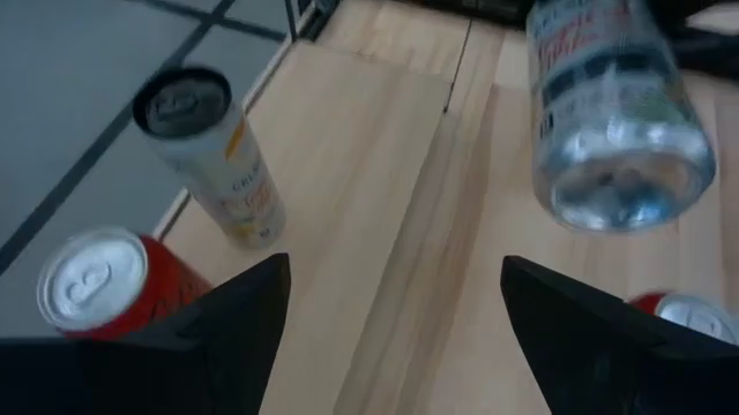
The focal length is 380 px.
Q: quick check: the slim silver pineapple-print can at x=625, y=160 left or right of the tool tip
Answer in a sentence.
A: The slim silver pineapple-print can at x=625, y=160 is positioned to the gripper's right.
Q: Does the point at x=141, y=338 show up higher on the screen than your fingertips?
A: No.
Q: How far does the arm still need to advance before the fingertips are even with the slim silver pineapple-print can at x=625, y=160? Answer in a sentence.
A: Ignoring sideways offset, the slim silver pineapple-print can at x=625, y=160 is ahead of the fingertips along the gripper's pointing direction by 2.5 centimetres.
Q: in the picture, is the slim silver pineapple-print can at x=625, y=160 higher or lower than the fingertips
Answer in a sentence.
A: In the picture, the slim silver pineapple-print can at x=625, y=160 appears higher than the fingertips.
